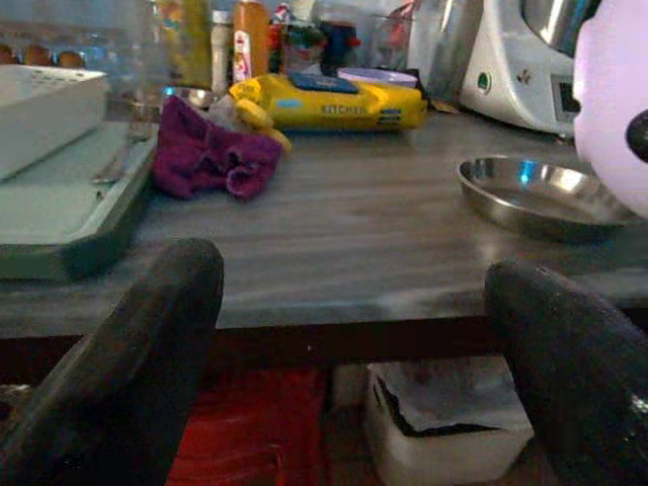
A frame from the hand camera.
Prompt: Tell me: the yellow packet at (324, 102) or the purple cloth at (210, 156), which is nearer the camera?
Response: the purple cloth

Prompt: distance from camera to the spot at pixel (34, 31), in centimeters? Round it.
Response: around 64cm

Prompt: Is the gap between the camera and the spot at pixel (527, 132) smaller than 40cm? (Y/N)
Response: N

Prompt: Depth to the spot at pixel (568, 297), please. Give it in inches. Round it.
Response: around 3in

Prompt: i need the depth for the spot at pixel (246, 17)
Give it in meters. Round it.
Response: around 0.58m

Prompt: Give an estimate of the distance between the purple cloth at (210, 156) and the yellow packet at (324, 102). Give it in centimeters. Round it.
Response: around 20cm

